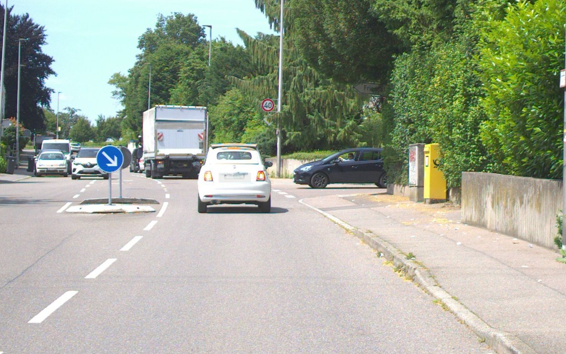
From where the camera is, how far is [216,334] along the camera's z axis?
10.4m

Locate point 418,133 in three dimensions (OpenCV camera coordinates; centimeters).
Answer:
(328, -104, 3173)

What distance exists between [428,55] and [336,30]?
5058mm

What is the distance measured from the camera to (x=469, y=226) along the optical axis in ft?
71.9

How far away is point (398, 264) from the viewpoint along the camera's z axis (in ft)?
53.2

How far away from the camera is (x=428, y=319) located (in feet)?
37.0

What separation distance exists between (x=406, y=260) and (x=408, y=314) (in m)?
4.64

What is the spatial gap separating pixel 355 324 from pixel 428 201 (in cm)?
1917

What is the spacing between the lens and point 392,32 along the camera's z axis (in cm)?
3346

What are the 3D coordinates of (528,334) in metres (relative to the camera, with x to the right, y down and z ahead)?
(1.82, 1.16, 9.79)

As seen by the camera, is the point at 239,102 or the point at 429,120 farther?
the point at 239,102

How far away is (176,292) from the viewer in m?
13.3

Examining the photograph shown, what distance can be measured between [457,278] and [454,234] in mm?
6312

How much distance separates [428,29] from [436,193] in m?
3.72

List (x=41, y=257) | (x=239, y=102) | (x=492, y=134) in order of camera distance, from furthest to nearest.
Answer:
(x=239, y=102), (x=492, y=134), (x=41, y=257)

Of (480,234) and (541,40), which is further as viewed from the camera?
(480,234)

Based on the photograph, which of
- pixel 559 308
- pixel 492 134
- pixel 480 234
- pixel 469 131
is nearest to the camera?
pixel 559 308

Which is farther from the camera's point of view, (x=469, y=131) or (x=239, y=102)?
(x=239, y=102)

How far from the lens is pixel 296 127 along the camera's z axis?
200 ft

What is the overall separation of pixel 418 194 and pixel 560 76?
17361 mm

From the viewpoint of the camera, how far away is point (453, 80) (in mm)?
27731

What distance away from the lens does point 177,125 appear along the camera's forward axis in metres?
65.8

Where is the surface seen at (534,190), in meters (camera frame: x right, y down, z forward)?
(3.45, 0.19, 18.06)
